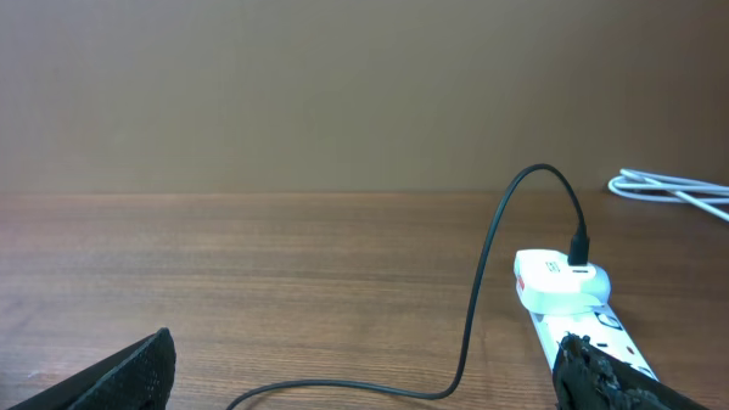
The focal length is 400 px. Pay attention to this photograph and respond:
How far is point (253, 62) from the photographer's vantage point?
566 mm

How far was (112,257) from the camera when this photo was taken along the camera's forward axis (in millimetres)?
488

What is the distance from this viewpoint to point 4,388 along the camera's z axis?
31.3 cm

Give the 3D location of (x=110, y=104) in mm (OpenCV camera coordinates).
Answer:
(-396, -157, 611)

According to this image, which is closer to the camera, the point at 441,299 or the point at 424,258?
the point at 441,299

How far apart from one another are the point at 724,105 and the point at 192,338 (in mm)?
720

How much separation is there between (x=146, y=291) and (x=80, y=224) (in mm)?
248

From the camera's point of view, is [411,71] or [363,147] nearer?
[411,71]

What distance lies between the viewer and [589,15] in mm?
505

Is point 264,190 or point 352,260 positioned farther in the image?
point 264,190

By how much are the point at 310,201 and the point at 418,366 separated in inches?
13.75

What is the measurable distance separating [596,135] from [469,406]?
0.461 meters

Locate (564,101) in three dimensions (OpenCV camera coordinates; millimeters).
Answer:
(281, -146, 554)

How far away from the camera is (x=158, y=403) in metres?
0.088

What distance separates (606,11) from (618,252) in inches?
12.07

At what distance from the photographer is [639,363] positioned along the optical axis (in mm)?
282

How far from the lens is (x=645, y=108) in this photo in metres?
0.548

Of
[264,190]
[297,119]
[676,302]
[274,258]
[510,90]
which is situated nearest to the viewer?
[676,302]

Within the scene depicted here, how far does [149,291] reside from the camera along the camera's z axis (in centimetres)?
42.2

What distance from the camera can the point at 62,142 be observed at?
25.52 inches

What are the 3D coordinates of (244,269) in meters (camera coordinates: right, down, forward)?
(-0.138, 0.074, 0.452)

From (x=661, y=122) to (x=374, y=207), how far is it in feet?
1.391

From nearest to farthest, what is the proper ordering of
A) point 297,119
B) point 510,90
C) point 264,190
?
point 510,90 → point 297,119 → point 264,190
